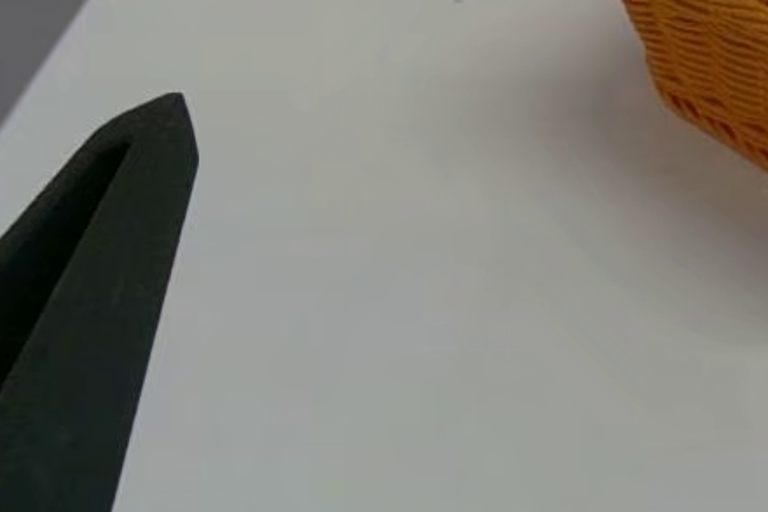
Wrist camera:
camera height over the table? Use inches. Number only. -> 11.0
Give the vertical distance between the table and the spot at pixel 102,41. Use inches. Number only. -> 0.0
